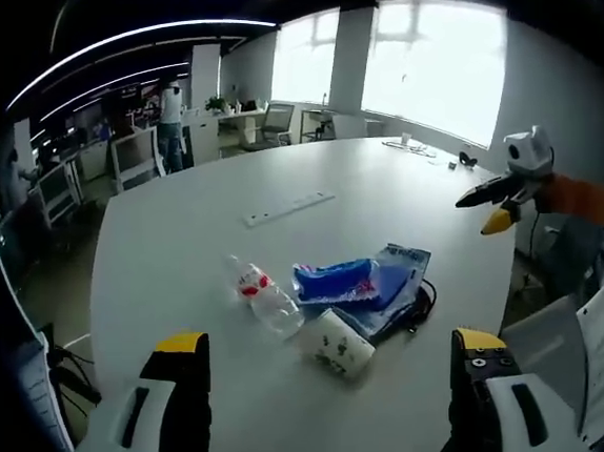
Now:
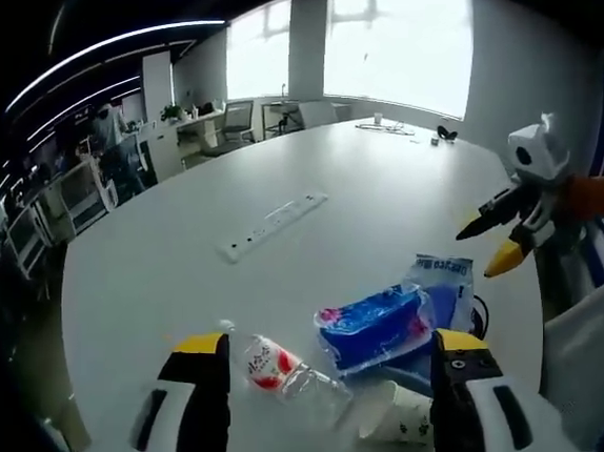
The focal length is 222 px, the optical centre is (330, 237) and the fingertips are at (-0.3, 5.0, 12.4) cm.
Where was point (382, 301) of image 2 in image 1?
[346, 265]
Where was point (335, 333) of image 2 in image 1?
[304, 275]
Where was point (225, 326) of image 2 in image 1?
[231, 258]
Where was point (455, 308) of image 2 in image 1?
[404, 285]
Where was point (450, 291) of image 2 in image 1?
[404, 272]
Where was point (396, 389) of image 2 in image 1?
[328, 309]
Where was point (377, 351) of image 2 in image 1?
[330, 294]
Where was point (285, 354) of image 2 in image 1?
[266, 278]
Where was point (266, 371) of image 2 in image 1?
[251, 283]
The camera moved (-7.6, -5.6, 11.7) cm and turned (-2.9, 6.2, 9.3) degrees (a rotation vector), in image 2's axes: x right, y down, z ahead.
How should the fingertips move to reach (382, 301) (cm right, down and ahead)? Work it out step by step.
In image 1: (346, 265)
Lens distortion: small
With the camera's turn undone = (346, 265) rotated by (2.9, -6.2, -9.3) degrees = (325, 253)
Disparity in x = 325 - 382 = -57 px
Pixels from centre = 325 - 330 = -5 px
Depth = (focal length * move right - pixels from centre * move ahead) / disparity = (222 * (-7.6) - (-5) * 11.7) / (-57) = (-1687.2 - (-58.5)) / (-57) = -1628.7 / (-57) = 28.6 cm
Right of the camera ≈ 7.0 cm
Down from the camera ≈ 8.5 cm
From the fingertips = (right, down, depth) - fingertips = (7.0, 8.5, 28.6) - (-0.3, 5.0, 12.4) = (7.3, 3.5, 16.2) cm
If I closed now, would that point be between the fingertips? no
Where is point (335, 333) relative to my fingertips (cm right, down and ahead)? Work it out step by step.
In image 1: (304, 275)
Lens distortion: too large to triangulate
Depth by eye ≈ 23.0 cm
Right of the camera ≈ 0.6 cm
Down from the camera ≈ 10.6 cm
From the fingertips = (right, down, depth) - fingertips = (0.6, 10.6, 23.0) - (-0.3, 5.0, 12.4) = (0.9, 5.6, 10.6) cm
If I closed now, would that point be between the fingertips? no
